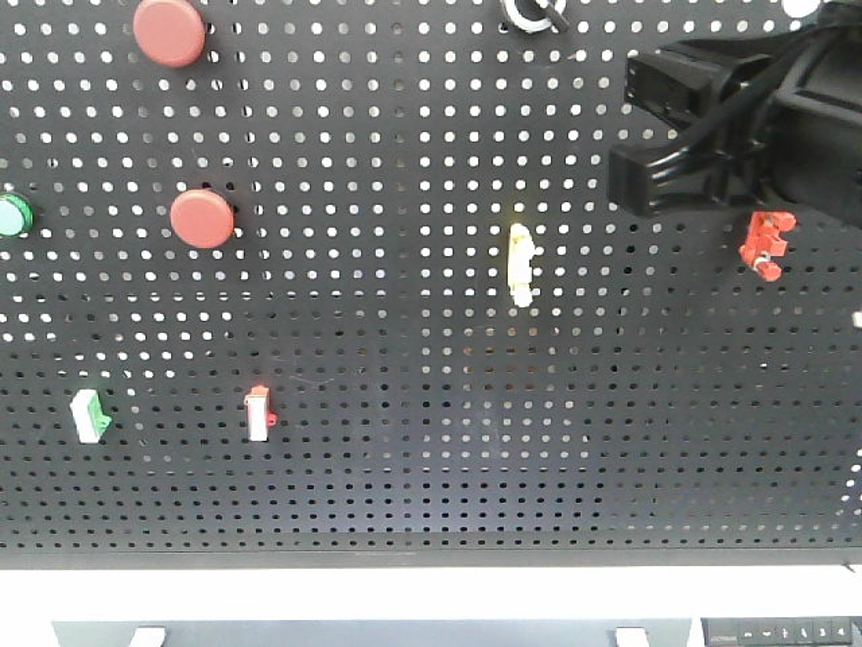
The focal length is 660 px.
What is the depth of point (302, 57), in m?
0.400
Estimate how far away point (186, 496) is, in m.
0.550
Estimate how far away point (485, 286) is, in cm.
47.0
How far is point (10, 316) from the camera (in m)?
0.472
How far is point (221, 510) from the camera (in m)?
0.559
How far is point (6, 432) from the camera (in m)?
0.519
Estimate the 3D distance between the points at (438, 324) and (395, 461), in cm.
12.6
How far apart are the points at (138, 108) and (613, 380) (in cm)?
37.7
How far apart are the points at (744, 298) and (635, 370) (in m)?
0.092
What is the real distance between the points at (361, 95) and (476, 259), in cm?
13.2
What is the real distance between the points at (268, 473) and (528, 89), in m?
0.353
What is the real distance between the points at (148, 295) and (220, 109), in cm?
14.4
